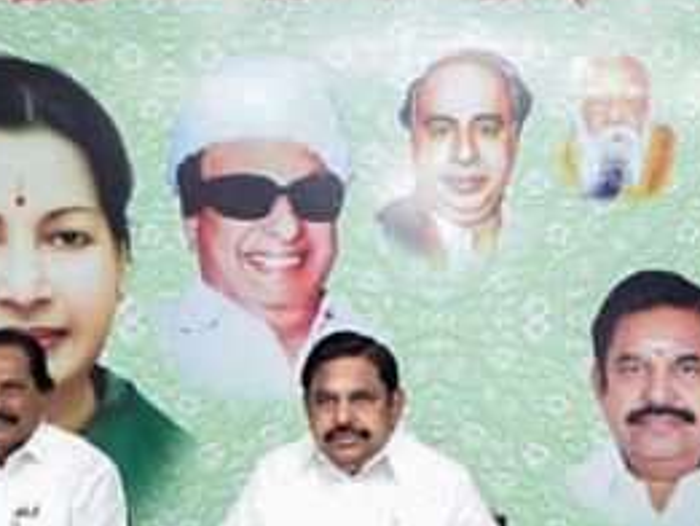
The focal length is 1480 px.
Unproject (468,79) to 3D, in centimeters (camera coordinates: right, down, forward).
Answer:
(30, -48, 390)

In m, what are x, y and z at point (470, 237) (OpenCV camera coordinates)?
(0.31, -0.07, 3.88)

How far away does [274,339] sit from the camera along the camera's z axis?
387 cm

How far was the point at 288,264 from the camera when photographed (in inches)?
152

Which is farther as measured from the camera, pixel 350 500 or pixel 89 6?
pixel 89 6

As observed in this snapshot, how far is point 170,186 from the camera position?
3870mm

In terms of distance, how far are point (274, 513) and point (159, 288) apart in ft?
3.26

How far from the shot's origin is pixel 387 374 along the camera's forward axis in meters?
3.05

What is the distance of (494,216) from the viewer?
153 inches

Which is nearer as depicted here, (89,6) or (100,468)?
(100,468)

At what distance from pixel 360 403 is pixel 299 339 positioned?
86 cm

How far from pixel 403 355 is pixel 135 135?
0.91 meters

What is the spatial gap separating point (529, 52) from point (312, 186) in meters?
0.66

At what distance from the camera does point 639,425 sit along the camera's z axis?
390cm

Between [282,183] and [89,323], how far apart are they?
62 centimetres

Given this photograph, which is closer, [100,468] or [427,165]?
[100,468]

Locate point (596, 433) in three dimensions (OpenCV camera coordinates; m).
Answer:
(0.64, 0.44, 3.89)

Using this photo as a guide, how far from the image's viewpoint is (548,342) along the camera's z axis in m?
3.89

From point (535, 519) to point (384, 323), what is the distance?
645 mm

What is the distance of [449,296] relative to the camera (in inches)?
153

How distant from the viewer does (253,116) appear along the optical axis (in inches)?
152
